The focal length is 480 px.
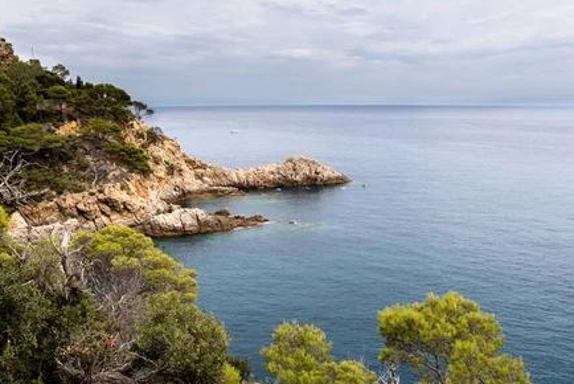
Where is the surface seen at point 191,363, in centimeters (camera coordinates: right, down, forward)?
(-249, 447, 1230)

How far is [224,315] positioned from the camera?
34786mm

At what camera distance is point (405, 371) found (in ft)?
89.8

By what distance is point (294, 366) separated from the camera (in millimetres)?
20492

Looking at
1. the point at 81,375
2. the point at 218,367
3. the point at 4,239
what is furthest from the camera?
the point at 4,239

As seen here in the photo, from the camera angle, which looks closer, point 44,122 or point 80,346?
point 80,346

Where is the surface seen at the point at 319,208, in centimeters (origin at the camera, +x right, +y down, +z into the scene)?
(473, 245, 6851)

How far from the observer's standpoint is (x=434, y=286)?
38330 millimetres

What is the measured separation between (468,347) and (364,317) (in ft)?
53.6

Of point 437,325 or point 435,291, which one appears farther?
point 435,291

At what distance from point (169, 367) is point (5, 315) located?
4120 mm

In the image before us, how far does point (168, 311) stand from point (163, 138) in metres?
64.9

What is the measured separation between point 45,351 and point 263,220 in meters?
50.2

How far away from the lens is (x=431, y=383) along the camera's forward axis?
19.7 m

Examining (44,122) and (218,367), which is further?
(44,122)

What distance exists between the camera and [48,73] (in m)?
69.3

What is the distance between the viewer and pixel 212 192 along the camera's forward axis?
76517 millimetres

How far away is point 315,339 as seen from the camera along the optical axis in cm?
2112

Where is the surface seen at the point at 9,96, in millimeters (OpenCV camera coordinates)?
(-32378, -11138, 57709)

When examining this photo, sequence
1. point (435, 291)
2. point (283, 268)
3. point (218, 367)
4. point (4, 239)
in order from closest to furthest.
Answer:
point (218, 367) → point (4, 239) → point (435, 291) → point (283, 268)

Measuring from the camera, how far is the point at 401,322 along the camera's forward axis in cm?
1960

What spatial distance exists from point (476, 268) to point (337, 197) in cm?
3495

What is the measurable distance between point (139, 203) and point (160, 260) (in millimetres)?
28843
